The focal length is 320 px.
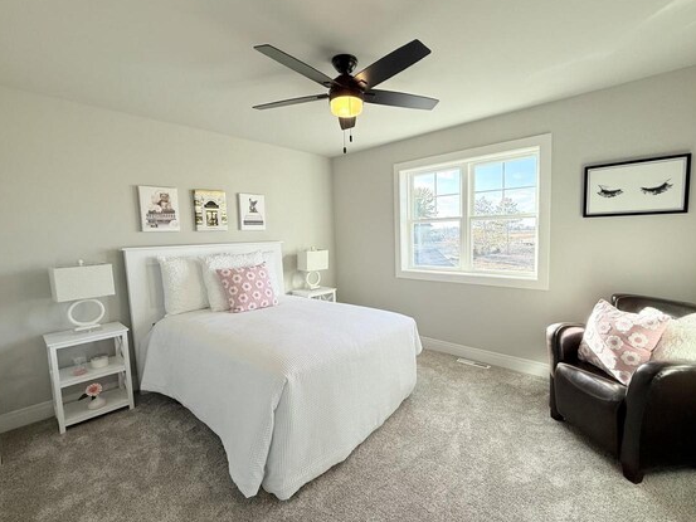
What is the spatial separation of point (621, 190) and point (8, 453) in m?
4.63

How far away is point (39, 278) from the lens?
8.56 ft

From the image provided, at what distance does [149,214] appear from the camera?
10.1 ft

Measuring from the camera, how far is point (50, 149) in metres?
2.65

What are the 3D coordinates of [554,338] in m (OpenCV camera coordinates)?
(1.48, 0.56, 2.19)

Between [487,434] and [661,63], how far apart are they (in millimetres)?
2748

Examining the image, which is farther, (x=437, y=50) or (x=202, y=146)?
(x=202, y=146)

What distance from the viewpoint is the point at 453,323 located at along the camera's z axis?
11.4ft

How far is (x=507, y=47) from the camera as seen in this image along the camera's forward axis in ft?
6.08

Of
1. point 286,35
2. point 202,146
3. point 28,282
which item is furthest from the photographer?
point 202,146

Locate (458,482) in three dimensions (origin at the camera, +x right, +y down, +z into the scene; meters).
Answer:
(0.62, 1.22, 1.72)

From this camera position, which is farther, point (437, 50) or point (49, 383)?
point (49, 383)

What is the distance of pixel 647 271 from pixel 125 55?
3836 millimetres

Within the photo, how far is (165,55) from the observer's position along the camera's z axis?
2023 millimetres

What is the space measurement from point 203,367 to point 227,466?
1.98 feet

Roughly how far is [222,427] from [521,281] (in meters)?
2.71

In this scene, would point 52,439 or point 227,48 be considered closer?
point 227,48

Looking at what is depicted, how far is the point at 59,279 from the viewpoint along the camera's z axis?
7.90 ft

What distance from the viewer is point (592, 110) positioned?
243 centimetres

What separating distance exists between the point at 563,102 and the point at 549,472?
275cm

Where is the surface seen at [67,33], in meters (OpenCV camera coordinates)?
(-1.47, -1.21, 1.82)

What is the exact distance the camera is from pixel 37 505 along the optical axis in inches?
69.7

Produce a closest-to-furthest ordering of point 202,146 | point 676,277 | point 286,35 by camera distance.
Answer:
point 286,35 → point 676,277 → point 202,146
